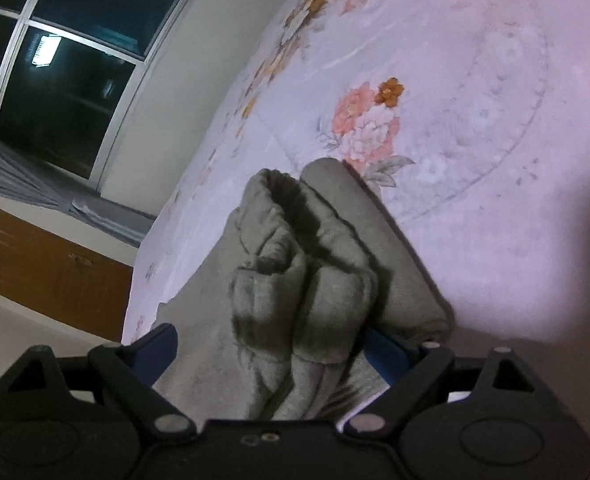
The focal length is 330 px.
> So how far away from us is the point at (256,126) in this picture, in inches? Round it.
21 in
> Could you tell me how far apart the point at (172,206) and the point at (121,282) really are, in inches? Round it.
48 in
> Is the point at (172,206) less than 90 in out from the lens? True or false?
True
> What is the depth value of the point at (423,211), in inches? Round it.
7 in
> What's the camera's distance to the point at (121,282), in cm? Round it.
205 cm
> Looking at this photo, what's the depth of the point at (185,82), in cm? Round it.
153 cm
